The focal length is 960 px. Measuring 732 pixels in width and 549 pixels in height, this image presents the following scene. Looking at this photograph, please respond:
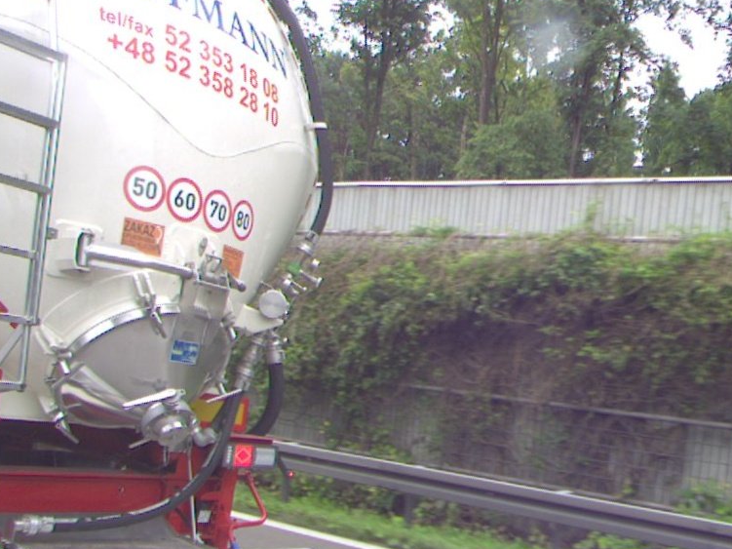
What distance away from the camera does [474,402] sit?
40.4ft

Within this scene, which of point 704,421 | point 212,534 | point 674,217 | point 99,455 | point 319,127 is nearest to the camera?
point 319,127

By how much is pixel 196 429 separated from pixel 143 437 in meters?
0.30

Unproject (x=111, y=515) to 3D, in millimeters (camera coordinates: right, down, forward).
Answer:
(-1121, 1037, 4432)

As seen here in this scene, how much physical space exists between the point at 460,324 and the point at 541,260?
4.78 ft

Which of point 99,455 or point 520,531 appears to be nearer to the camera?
point 99,455

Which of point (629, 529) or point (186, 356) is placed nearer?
point (186, 356)

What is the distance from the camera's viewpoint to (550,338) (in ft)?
38.1

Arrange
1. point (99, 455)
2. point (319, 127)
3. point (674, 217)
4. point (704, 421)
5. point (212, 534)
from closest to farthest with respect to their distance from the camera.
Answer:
1. point (319, 127)
2. point (212, 534)
3. point (99, 455)
4. point (704, 421)
5. point (674, 217)

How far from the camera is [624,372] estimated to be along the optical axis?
11.0m

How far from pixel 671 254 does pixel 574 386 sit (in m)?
2.00

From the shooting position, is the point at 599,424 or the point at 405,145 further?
the point at 599,424

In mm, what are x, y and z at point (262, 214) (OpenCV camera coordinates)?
(-408, -230, 4165)

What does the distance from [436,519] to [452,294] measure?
2.91 meters

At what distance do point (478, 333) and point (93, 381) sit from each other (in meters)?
8.51

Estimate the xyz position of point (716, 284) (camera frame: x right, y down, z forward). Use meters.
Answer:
(3.75, 0.06, 9.95)

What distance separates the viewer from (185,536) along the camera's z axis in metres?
4.83

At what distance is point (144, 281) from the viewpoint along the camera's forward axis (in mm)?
4074

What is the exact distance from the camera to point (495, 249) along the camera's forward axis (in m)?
12.1

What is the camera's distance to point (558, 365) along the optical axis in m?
11.7

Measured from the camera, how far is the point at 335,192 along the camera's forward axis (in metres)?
4.46

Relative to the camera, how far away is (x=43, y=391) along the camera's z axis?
404cm

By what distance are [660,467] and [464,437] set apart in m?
2.84
